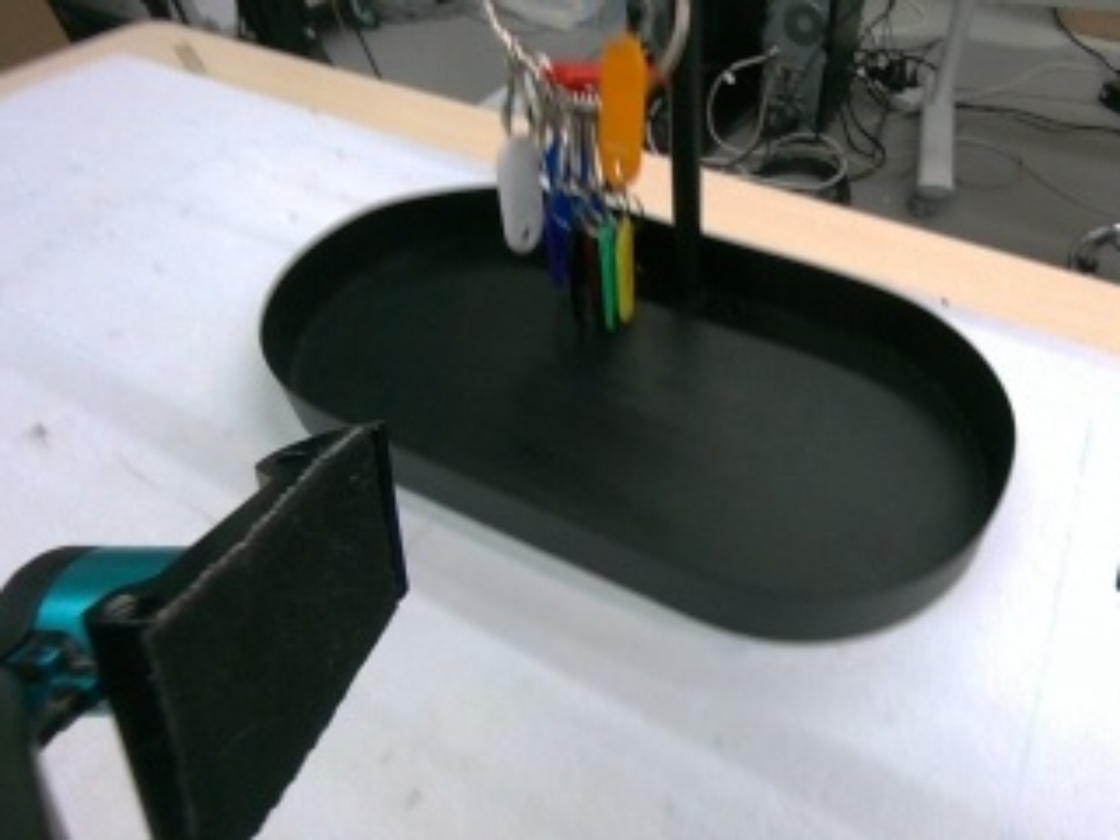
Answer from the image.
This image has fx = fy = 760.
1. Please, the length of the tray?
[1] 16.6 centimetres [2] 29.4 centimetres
[2] 29.4 centimetres
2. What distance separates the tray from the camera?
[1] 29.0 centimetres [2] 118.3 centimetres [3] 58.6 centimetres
[1] 29.0 centimetres
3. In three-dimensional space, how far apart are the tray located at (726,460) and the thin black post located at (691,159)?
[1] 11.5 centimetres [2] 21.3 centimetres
[1] 11.5 centimetres
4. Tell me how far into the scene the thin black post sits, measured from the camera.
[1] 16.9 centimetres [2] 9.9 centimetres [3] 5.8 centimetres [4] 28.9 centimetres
[4] 28.9 centimetres
